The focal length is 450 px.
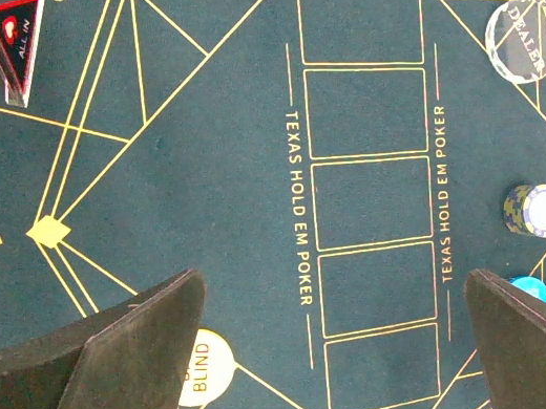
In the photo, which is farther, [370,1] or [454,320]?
[454,320]

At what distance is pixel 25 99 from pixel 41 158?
34 mm

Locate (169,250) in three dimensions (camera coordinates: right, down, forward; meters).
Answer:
(-0.064, 0.029, 0.298)

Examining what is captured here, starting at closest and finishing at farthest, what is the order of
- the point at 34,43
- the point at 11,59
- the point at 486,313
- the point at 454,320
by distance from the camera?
1. the point at 486,313
2. the point at 11,59
3. the point at 34,43
4. the point at 454,320

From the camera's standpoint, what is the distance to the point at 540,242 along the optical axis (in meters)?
0.335

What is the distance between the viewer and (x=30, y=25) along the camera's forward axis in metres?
0.272

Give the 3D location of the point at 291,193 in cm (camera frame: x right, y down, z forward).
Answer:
(1.3, -0.7, 30.6)

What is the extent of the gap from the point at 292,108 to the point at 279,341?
158 mm

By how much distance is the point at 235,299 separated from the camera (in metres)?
0.305

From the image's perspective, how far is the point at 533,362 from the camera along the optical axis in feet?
0.295

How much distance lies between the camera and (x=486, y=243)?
0.328m

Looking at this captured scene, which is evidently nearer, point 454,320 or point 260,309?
point 260,309

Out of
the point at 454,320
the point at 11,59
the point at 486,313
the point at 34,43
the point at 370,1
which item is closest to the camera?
the point at 486,313

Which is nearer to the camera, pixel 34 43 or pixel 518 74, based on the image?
pixel 34 43

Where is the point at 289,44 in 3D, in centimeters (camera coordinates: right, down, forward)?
(1.1, -10.5, 30.1)

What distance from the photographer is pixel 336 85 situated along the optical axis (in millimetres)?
306

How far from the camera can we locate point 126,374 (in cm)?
10.0

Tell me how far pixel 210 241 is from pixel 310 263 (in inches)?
2.68

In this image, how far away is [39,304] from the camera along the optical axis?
29.0 cm

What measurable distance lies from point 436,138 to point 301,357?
18.4 cm

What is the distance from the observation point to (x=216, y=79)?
29.6cm

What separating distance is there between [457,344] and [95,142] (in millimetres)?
289

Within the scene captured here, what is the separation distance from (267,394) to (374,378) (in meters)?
0.079
